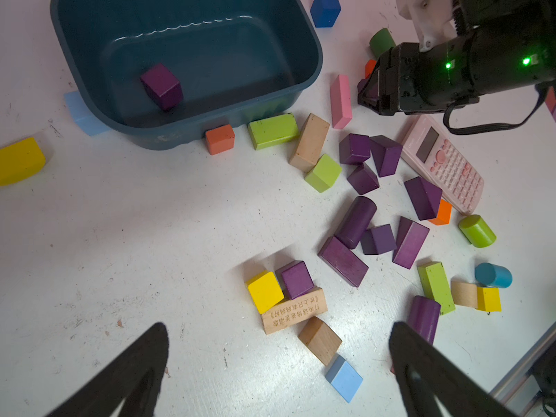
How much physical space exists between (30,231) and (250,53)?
0.997 ft

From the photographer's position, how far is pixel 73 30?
21.6 centimetres

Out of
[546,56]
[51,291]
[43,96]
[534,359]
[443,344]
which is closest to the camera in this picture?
[546,56]

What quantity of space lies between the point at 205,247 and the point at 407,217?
27.5 centimetres

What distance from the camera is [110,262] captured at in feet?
0.767

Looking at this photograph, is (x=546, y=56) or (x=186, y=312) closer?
(x=546, y=56)

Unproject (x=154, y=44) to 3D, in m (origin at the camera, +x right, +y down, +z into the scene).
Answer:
(-0.148, -0.184, 0.278)

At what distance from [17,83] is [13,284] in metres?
0.189

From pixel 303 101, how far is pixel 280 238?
0.587 ft

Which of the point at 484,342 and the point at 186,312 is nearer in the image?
the point at 186,312

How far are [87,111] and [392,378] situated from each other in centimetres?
43.2

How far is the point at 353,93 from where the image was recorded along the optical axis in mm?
344

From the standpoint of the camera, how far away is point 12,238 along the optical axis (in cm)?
21.8

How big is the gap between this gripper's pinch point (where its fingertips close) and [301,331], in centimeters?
19.0

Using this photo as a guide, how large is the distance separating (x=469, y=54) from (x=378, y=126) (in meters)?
0.140

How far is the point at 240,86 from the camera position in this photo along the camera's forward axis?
29.8 centimetres

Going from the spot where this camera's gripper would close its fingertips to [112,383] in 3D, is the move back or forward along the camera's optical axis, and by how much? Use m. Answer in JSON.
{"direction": "back", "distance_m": 0.030}

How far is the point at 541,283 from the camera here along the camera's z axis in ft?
1.217

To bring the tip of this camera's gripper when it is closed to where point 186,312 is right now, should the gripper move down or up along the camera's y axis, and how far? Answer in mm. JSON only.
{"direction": "down", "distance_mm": 52}

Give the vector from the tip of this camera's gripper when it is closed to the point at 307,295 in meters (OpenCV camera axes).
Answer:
(0.033, 0.042, 0.166)

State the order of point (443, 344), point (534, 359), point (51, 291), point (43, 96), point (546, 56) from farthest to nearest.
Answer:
point (534, 359) → point (443, 344) → point (43, 96) → point (51, 291) → point (546, 56)

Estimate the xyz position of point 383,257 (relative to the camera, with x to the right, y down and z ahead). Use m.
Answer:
(0.140, 0.060, 0.309)

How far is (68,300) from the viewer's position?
220 mm

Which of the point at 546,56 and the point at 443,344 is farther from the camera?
the point at 443,344

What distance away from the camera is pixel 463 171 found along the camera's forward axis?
353mm

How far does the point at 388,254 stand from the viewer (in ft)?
1.023

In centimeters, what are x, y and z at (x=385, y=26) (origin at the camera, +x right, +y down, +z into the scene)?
(18.0, -28.4, 38.4)
